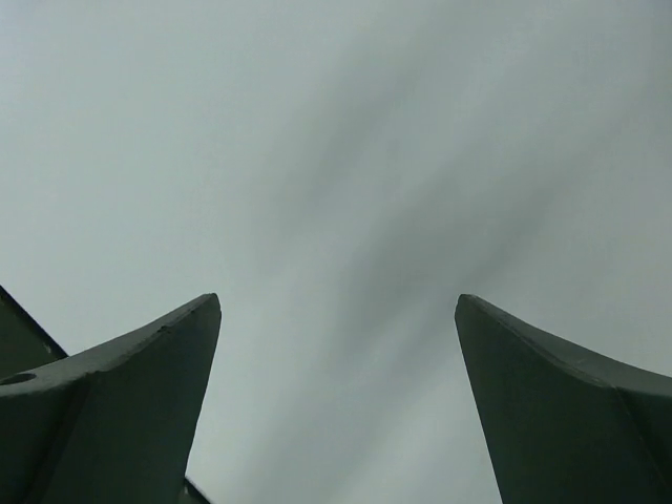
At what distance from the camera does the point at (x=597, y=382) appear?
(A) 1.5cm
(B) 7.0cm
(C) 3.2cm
B
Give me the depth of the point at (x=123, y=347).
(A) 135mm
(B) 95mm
B
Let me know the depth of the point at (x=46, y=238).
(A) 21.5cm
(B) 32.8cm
B
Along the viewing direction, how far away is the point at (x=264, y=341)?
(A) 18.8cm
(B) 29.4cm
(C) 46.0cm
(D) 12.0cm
B
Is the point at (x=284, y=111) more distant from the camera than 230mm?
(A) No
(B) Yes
B
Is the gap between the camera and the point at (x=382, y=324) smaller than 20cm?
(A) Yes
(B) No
B
